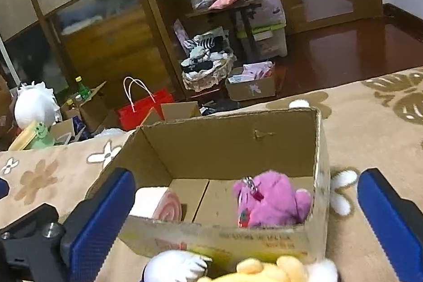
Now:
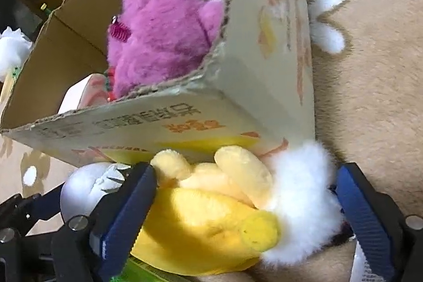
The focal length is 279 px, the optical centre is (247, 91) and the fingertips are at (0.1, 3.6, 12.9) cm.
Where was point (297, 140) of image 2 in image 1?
[320, 258]
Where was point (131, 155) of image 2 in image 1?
[215, 253]
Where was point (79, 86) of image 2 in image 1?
[155, 193]
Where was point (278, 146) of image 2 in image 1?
[312, 260]
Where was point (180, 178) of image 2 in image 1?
[258, 271]
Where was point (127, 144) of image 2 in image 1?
[221, 247]
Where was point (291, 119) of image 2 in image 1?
[320, 248]
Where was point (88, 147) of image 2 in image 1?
[179, 242]
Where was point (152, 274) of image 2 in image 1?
out of view
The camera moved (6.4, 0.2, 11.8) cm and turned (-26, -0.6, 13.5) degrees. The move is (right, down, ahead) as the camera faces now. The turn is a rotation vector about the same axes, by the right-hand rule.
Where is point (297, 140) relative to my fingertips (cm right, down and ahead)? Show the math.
In image 1: (320, 258)
Lens distortion: too large to triangulate
Estimated depth: about 12.8 cm
Right of the camera = (x - centre x) * depth / focal length = (297 - 247) * 12.8 / 279 = 2.3 cm
Down from the camera = (y - centre y) * depth / focal length = (140 - 91) * 12.8 / 279 = 2.2 cm
From the fingertips = (right, down, depth) - fingertips = (2.3, 2.2, 12.8) - (0.1, 3.6, 12.9) = (2.2, -1.4, -0.1) cm
Between the fingers? maybe
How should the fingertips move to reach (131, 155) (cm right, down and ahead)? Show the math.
In image 1: (215, 253)
Lens distortion: too large to triangulate
Estimated depth: about 15.6 cm
Right of the camera: about -7.0 cm
Down from the camera: about 3.8 cm
From the fingertips = (right, down, depth) - fingertips = (-7.0, 3.8, 15.6) - (0.1, 3.6, 12.9) = (-7.1, 0.2, 2.7) cm
Between the fingers? no
